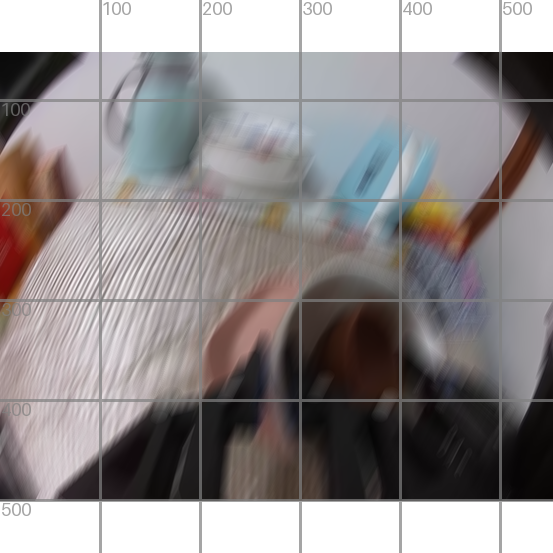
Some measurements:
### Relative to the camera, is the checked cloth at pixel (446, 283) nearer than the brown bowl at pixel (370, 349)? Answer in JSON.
{"value": false}

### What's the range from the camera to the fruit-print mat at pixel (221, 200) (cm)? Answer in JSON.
{"value_cm": 28.0}

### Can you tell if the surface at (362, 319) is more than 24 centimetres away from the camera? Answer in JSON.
{"value": false}

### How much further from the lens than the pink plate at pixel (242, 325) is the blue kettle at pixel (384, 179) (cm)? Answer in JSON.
{"value_cm": 12.3}

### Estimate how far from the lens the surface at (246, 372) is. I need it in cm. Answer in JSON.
{"value_cm": 8.8}

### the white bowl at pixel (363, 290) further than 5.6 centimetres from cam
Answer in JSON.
{"value": true}

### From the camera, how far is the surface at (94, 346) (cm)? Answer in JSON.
{"value_cm": 15.2}

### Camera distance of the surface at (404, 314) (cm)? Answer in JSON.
{"value_cm": 13.2}

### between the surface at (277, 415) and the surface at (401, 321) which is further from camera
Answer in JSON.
{"value": "surface at (401, 321)"}

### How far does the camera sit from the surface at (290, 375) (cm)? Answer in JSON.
{"value_cm": 8.3}

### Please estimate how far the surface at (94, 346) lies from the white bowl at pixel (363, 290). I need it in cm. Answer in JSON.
{"value_cm": 24.7}

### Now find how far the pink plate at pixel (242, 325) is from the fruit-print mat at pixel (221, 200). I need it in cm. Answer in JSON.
{"value_cm": 20.4}

